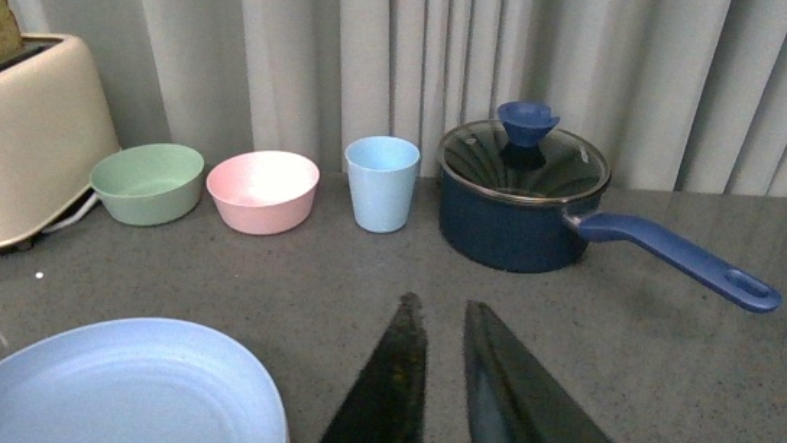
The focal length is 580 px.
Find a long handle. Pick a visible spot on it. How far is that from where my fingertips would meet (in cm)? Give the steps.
Where the fingertips would meet: at (429, 319), depth: about 10.0 cm
Long handle: at (680, 259), depth: about 42.1 cm
Forward = object depth - fingertip depth = 42.1 - 10.0 = 32.1 cm
Right of the fingertips: about 21.0 cm
Down from the fingertips: about 2.9 cm
Distance = sqrt(forward^2 + right^2 + down^2) = sqrt(32.1^2 + 21.0^2 + 2.9^2) = 38.5 cm
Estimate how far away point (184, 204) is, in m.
0.62
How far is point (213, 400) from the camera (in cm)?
39.9
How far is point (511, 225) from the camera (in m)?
0.52
